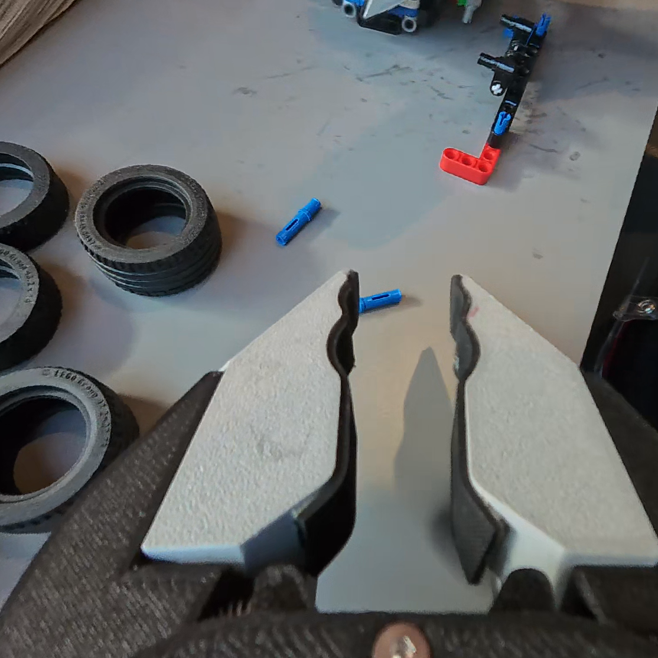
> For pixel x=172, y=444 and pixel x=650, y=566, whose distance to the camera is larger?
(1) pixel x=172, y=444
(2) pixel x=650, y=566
1
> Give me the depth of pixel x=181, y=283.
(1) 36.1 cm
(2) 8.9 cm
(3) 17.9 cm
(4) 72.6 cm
3
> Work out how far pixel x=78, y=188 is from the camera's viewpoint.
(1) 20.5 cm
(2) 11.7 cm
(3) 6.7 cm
1
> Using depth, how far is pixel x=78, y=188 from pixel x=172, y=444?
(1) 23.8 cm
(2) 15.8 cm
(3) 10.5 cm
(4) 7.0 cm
2
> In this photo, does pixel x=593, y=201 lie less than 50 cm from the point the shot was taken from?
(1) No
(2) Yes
2
